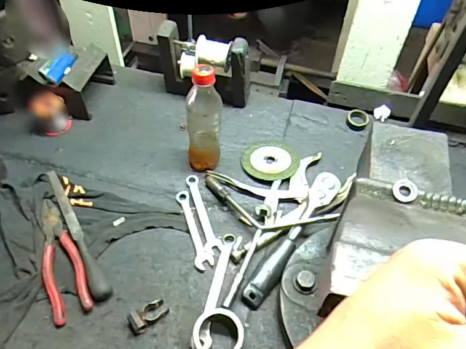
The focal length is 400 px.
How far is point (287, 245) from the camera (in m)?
0.569
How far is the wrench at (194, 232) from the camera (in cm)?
60.7
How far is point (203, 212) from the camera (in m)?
0.618
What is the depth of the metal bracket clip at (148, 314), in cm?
51.6
